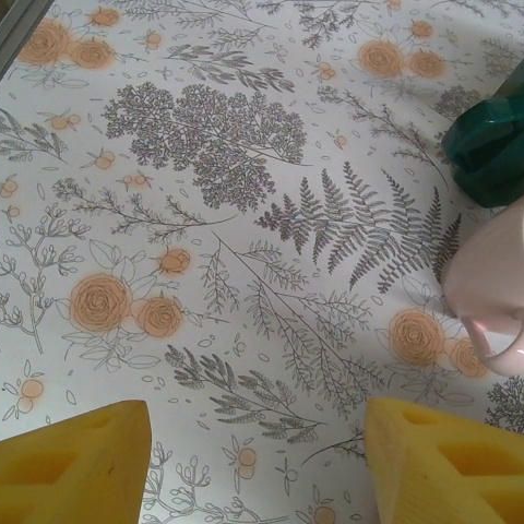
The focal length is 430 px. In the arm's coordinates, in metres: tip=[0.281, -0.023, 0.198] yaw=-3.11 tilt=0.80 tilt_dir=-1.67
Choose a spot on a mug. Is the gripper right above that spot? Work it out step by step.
Mug: at (522, 277)
Going straight down, the gripper lands at: (220, 414)
Offset right in the image ≈ 0.145 m
Offset up in the image ≈ 0.061 m
Image right, in the arm's axes = (cos(yaw), sin(yaw)) = (cos(-3.11), sin(-3.11)) = (-1.000, -0.032)
Image up, in the arm's axes = (-sin(yaw), cos(yaw)) = (0.032, -1.000)
Move = offset right × image right + offset up × image up = 0.145 × (-1.000, -0.032) + 0.061 × (0.032, -1.000) = (-0.143, -0.066) m
New position = tip + move = (0.281, -0.023) + (-0.143, -0.066) = (0.138, -0.089) m
Length of the move = √((-0.143)² + (-0.066)²) = 0.157 m
Lined up (within 0.02 m)? 0.157 ≥ 0.02, so no
